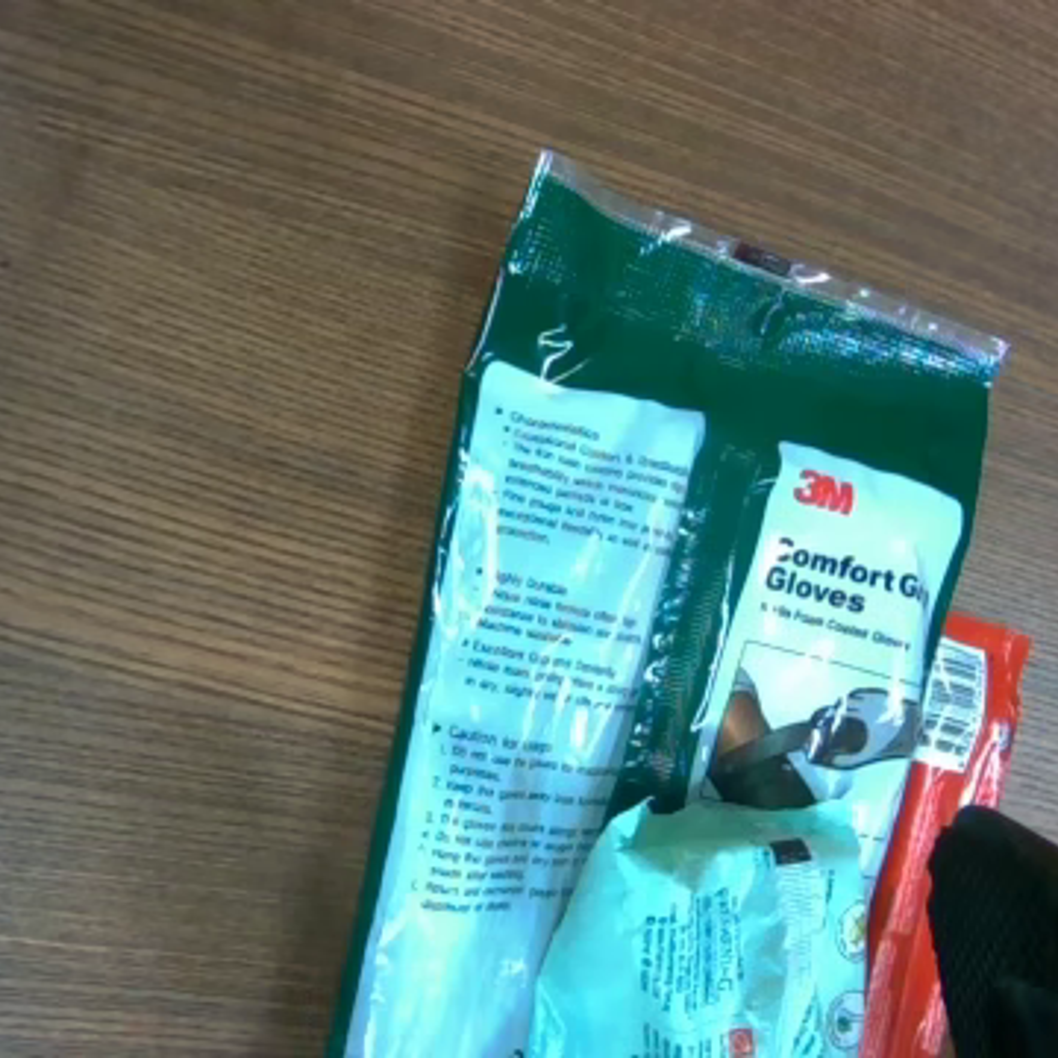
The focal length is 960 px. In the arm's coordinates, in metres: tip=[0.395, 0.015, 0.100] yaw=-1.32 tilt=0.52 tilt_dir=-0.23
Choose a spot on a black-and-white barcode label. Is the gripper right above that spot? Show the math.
Black-and-white barcode label: pixel (953, 689)
Going straight down, the gripper lands at: (296, 689)
Error right in the picture ≈ 0.162 m
Error up in the picture ≈ -0.002 m
Picture right, in the arm's axes = (cos(yaw), sin(yaw)) = (cos(-1.32), sin(-1.32)) = (0.248, -0.969)
Picture up, in the arm's axes = (-sin(yaw), cos(yaw)) = (0.969, 0.248)
Move = error right * picture right + error up * picture up = 0.162 * (0.248, -0.969) + (-0.002) * (0.969, 0.248) = (0.038, -0.157) m
New position = tip + move = (0.395, 0.015) + (0.038, -0.157) = (0.433, -0.142) m
Distance to move = sqrt(0.038^2 + (-0.157)^2) = 0.162 m
Lined up (within 0.02 m)? 0.162 >= 0.02, so no
